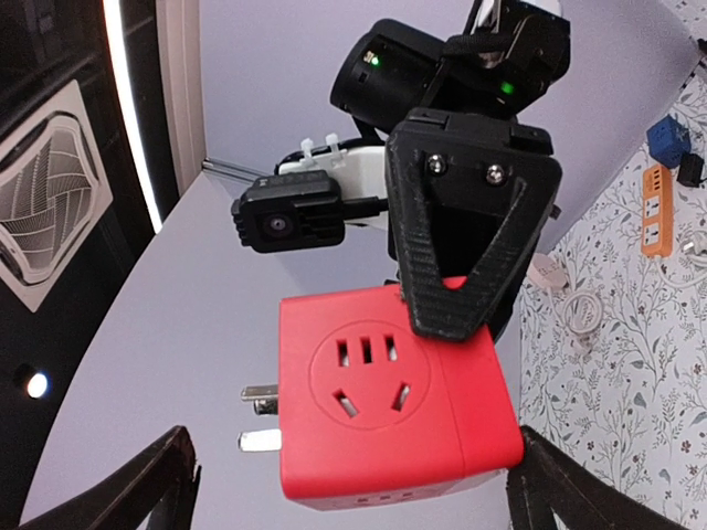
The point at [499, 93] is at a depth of 21 cm.
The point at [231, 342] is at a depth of 73 cm.
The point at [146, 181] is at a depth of 229 cm.
